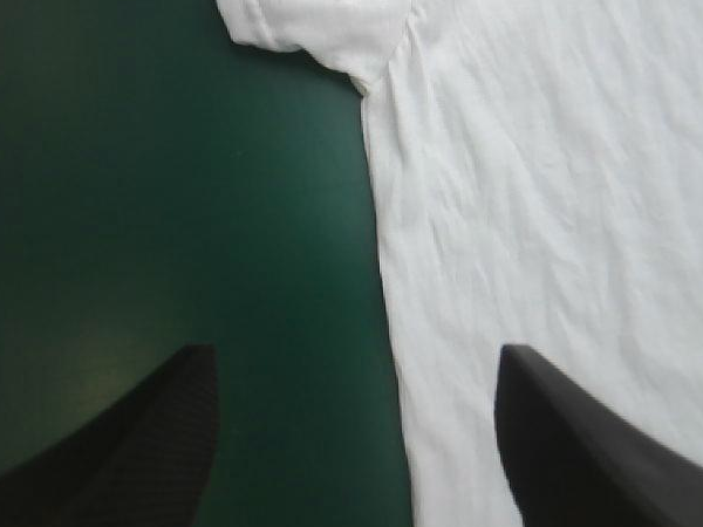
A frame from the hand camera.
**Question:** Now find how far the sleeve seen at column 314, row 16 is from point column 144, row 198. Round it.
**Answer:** 5 inches

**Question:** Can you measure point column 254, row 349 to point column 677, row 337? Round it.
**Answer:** 8 inches

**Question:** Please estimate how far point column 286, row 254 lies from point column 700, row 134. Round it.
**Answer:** 8 inches

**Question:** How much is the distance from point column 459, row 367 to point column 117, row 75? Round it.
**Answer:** 8 inches

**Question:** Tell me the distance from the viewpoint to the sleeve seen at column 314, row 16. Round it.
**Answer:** 10 inches

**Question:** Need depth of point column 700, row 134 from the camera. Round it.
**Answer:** 11 inches

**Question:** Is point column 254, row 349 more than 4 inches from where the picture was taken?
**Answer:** yes

